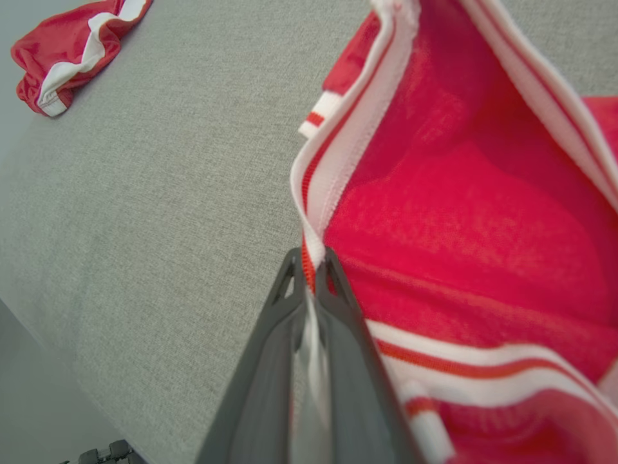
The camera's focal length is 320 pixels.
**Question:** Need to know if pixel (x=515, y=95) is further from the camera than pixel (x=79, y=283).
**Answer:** No

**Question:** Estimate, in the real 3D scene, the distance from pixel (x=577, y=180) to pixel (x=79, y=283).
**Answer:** 28.6cm

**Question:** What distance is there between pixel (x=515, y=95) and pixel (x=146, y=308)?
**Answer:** 21.3cm

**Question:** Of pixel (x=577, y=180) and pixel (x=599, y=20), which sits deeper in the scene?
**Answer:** Pixel (x=599, y=20)

